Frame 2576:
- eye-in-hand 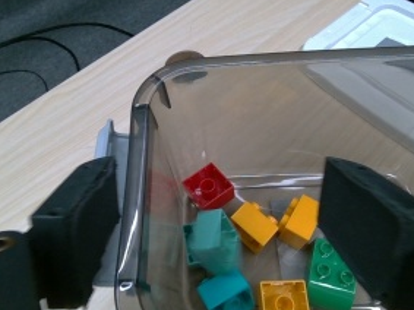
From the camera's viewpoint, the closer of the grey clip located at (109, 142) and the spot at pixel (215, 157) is the grey clip located at (109, 142).
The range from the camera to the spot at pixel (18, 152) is 314 millimetres.
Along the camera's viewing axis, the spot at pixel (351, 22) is 385 millimetres out.
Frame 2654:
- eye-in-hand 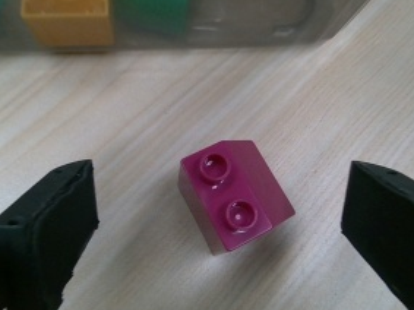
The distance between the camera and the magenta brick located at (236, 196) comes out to 98 millimetres.
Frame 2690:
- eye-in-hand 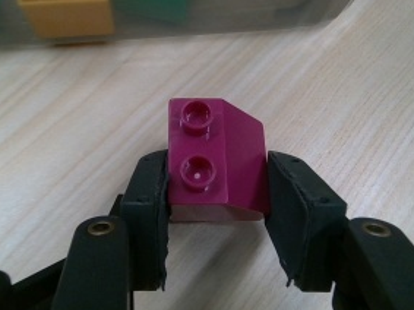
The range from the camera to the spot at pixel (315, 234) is 73 millimetres.
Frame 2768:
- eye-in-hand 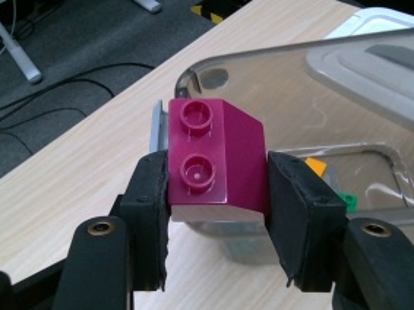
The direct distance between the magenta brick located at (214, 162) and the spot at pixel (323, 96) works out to 261 millimetres.
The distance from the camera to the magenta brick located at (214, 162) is 89 millimetres.
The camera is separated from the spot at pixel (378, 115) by 377 millimetres.
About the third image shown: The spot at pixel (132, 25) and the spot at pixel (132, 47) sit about 11 millimetres from each other.
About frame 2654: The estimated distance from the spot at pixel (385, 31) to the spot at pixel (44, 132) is 172 millimetres.
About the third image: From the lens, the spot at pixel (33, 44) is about 134 millimetres away.
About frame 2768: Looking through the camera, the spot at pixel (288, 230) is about 85 millimetres away.
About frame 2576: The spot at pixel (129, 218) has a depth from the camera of 147 millimetres.
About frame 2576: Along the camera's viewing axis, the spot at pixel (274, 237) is 266 millimetres out.
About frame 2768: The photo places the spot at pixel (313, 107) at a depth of 327 millimetres.
